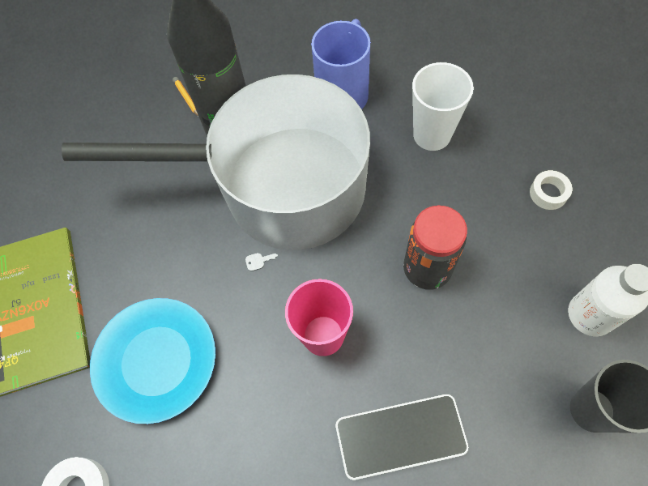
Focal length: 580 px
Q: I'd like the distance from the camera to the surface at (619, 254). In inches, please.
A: 29.4
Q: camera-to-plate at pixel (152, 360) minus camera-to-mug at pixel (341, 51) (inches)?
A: -4.8
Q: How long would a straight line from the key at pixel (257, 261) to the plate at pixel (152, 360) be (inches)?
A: 7.1
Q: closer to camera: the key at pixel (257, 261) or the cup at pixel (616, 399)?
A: cup
